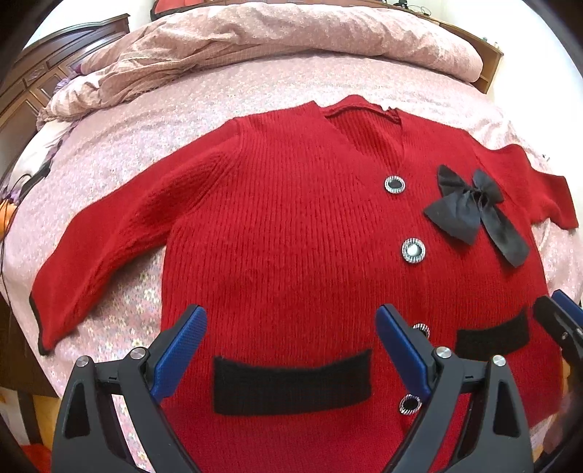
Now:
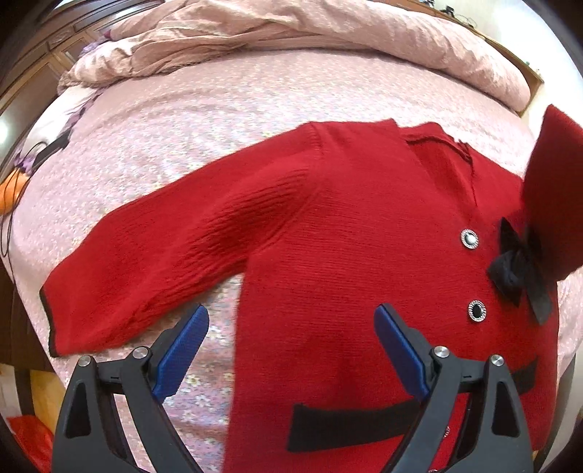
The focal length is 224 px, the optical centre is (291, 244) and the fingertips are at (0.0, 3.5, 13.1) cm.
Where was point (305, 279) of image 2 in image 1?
[218, 236]
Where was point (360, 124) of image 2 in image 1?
[280, 111]
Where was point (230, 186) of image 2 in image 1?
[161, 176]
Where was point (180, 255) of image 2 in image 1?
[122, 232]
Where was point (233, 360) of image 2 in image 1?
[161, 315]
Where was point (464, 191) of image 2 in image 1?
[388, 146]
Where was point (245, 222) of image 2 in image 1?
[170, 198]
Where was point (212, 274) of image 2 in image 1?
[146, 242]
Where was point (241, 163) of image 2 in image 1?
[175, 159]
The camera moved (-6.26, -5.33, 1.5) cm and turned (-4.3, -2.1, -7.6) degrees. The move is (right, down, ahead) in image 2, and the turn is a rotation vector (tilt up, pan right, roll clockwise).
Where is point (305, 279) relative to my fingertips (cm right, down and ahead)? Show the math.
In image 1: (218, 236)
Lens distortion: small
Without the rotation = (218, 236) rotated by (4.3, 2.1, 7.6) degrees = (229, 210)
Parallax in x = 229 − 305 = -76 px
Pixels from centre = 229 − 291 = -62 px
Depth = (focal length × move right − pixels from centre × move ahead) ÷ parallax = (224 × (-6.26) − (-62) × 1.5) ÷ (-76) = (-1402.24 − (-93)) ÷ (-76) = -1309.24 ÷ (-76) = 17.2 cm
Right of the camera = (x − centre x) × depth ÷ focal length = (305 − 291) × 17.2 ÷ 224 = 1.1 cm
Down from the camera = (y − centre y) × depth ÷ focal length = (279 − 244) × 17.2 ÷ 224 = 2.7 cm
From the fingertips = (right, down, depth) − fingertips = (1.1, 2.7, 17.2) − (0.0, 3.5, 13.1) = (1.1, -0.8, 4.1) cm
Between the fingers? no
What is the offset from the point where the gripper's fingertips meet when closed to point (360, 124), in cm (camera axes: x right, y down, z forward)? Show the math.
In image 1: (280, 111)
Lens distortion: too large to triangulate
Depth by eye ≈ 23.6 cm
Right of the camera ≈ 8.4 cm
Down from the camera ≈ -14.7 cm
From the fingertips = (right, down, depth) − fingertips = (8.4, -14.7, 23.6) − (0.0, 3.5, 13.1) = (8.4, -18.2, 10.5) cm
Between the fingers? no
